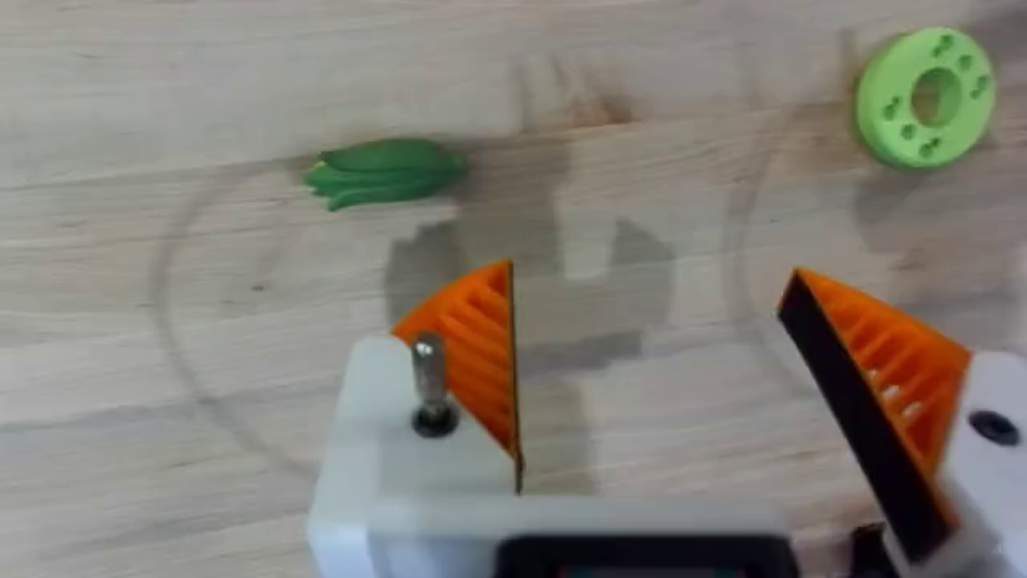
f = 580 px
> How much does the vegetable at (385, 169) measure along its longest side?
~9.8 cm.
> Hey, how wide's the vegetable at (385, 169)?
~3.7 cm.
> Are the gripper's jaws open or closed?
The gripper's jaws are open.
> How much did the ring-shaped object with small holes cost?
Can't tell from the photo.
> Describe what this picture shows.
A gripper with orange and black fingers is held over a pale wood-grain surface, with a green vegetable-like object and a lime green ring lying on it.
> Distance between the vegetable at (385, 169) and the lime green disc at (928, 97) please
~37.3 cm.
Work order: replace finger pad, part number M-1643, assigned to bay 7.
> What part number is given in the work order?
The part number is M-1643.
